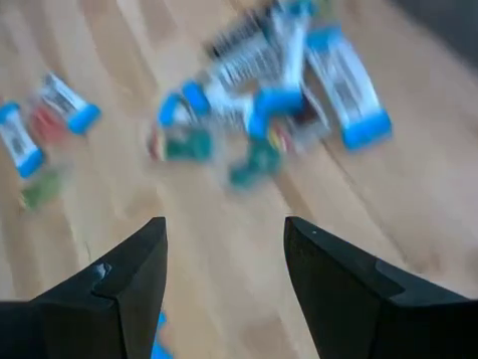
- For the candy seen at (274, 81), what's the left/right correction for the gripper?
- right by 1.7 in
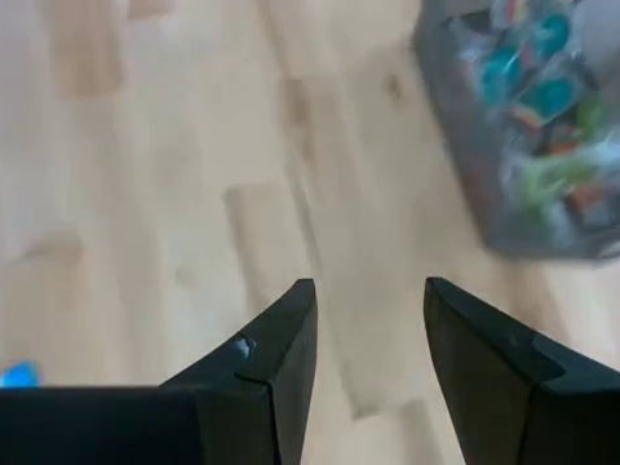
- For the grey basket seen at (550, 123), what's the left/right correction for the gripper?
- right by 4.8 in
